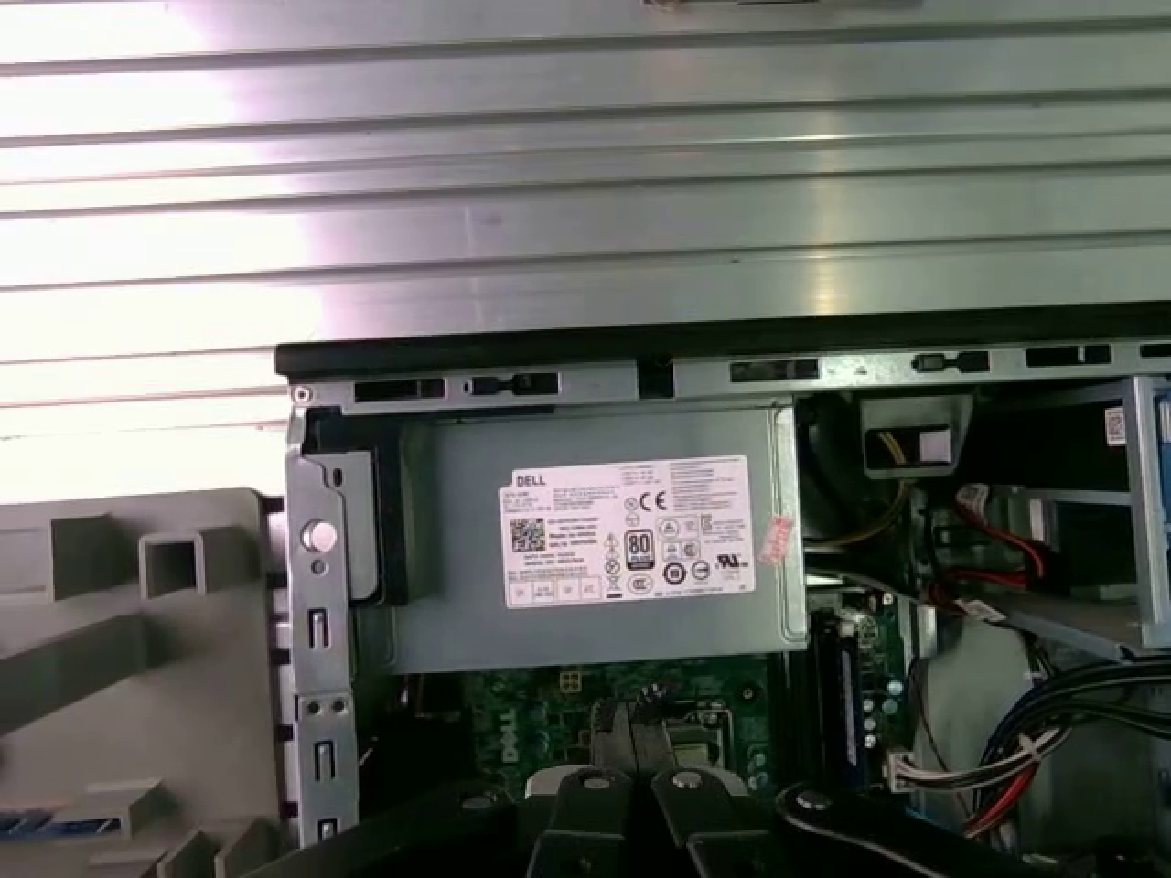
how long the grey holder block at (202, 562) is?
0.053 m
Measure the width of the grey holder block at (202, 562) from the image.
0.029 m
